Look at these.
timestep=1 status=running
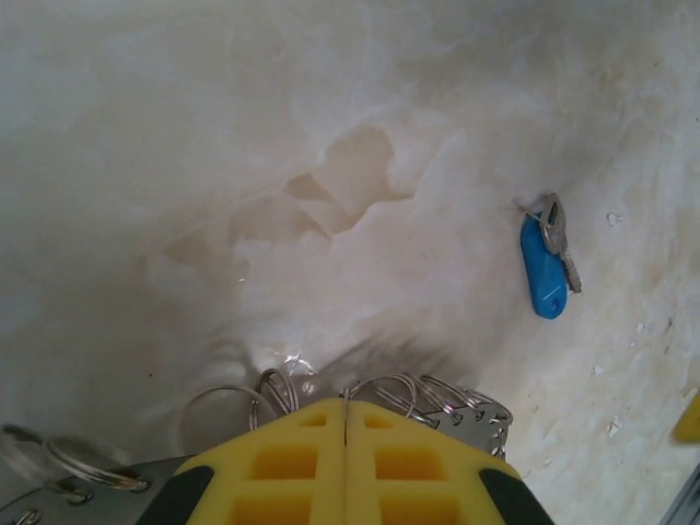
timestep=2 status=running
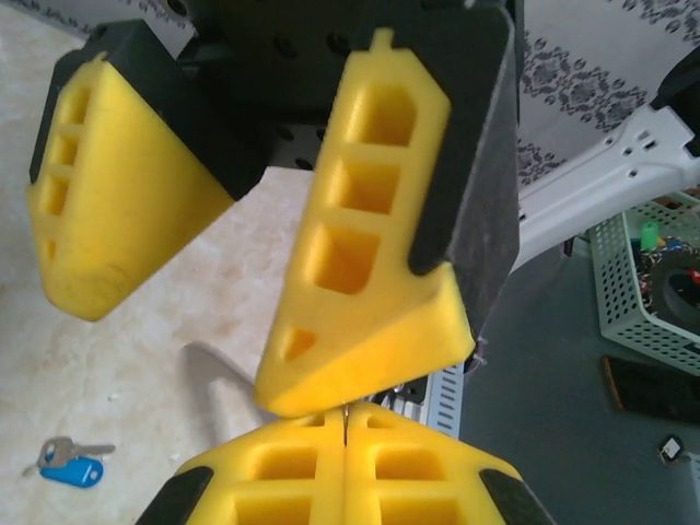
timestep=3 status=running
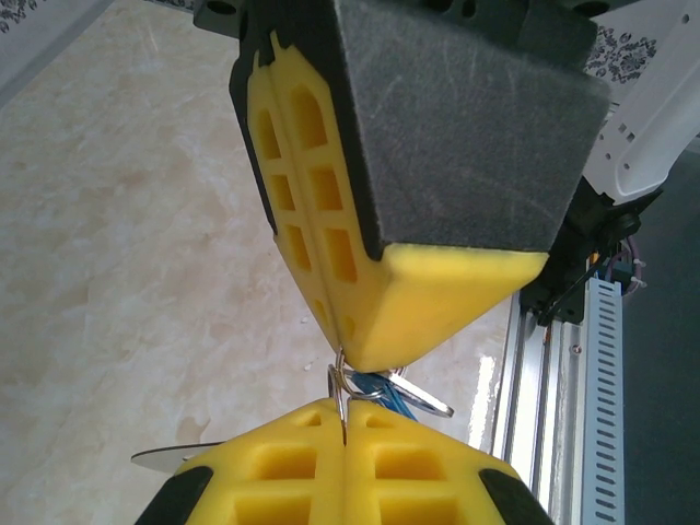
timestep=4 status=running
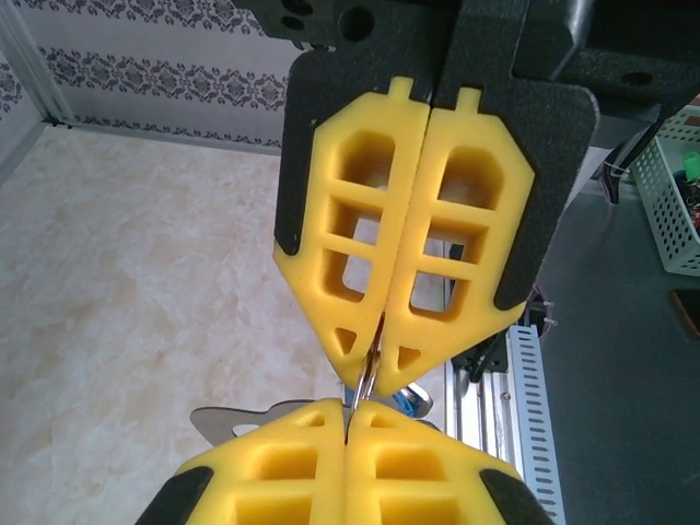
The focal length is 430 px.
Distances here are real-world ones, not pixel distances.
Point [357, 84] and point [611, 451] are 23.3 in apart.
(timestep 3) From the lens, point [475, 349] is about 18.3 in away.
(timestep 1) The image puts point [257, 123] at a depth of 4.5 in.
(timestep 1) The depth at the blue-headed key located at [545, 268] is 7.1 in.
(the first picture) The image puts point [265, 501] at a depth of 2.3 in.
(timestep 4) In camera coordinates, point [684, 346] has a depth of 23.2 in.
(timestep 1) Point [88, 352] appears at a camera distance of 3.8 in.
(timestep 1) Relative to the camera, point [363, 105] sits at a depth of 5.2 in.
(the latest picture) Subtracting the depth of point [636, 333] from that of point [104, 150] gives 5.5 in.
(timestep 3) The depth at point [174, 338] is 17.4 in.
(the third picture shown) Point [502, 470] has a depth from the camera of 2.5 in.
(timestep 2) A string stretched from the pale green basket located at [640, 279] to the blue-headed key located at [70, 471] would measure 28.7 in.
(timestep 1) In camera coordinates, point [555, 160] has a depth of 7.3 in.
